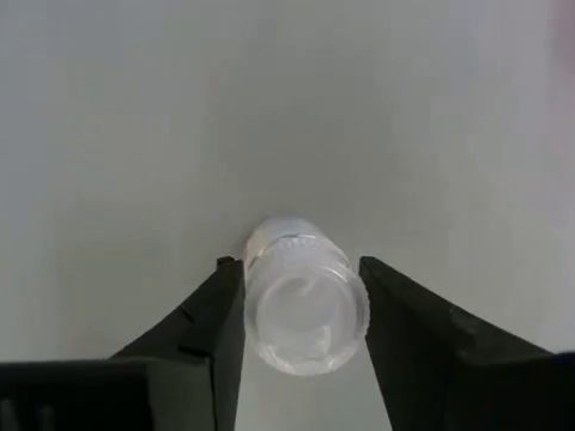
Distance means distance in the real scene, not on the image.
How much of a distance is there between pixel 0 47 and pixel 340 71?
0.398 ft

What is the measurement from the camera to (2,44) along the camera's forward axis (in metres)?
0.130

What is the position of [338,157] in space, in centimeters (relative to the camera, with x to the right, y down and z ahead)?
(2.0, -2.3, 15.1)

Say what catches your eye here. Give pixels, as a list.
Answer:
- clear bottle [301, 298]

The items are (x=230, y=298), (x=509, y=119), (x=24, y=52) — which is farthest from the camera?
(x=509, y=119)

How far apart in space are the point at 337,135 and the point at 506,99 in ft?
0.235

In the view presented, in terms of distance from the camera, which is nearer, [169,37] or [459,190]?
[169,37]

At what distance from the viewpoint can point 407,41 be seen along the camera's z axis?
15.0cm

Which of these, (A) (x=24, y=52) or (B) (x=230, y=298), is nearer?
(B) (x=230, y=298)

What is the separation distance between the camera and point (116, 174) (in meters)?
0.140

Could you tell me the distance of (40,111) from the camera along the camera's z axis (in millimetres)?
134

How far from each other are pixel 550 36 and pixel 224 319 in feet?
0.565

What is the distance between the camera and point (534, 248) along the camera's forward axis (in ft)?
0.550

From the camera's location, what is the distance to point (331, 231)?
0.506 feet

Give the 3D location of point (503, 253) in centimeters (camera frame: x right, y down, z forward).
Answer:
(9.1, 1.6, 16.6)

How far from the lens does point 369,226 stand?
0.513 ft

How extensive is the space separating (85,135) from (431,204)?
0.444ft

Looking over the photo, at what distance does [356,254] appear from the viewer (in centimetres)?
15.7
